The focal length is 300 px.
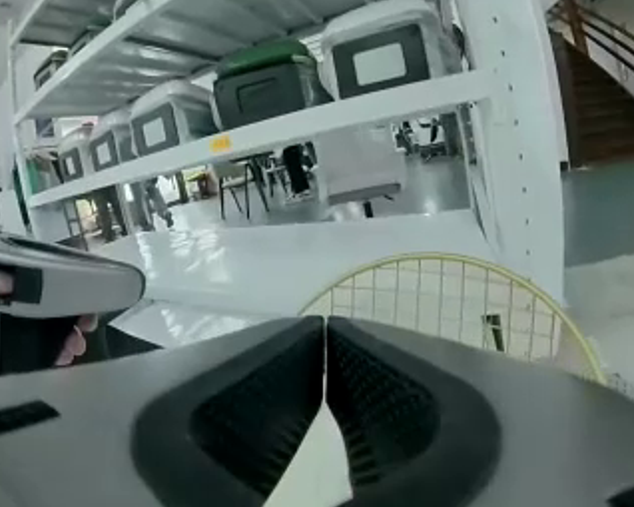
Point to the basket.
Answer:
[459, 294]

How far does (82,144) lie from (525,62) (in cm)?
162.1

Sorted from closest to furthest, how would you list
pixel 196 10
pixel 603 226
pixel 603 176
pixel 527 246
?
pixel 527 246 → pixel 196 10 → pixel 603 226 → pixel 603 176

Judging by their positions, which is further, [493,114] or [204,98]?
[204,98]

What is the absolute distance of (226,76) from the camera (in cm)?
70.7

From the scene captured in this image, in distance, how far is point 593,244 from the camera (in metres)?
1.12

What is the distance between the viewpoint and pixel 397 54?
0.56 m

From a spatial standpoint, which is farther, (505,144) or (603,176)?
(603,176)

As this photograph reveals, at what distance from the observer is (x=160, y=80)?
125.2 centimetres

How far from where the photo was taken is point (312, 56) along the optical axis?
696 mm

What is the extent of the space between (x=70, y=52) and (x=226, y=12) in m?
0.81

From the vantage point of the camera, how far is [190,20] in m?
0.74

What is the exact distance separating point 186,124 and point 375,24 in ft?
2.06

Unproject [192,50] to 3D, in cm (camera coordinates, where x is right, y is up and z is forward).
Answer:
(-52.2, 79.4, 99.5)

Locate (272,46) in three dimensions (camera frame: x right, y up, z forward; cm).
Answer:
(-12.5, 53.6, 66.9)

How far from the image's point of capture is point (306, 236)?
1182mm

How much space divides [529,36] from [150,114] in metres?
1.05

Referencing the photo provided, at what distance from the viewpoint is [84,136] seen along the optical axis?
3.663 ft
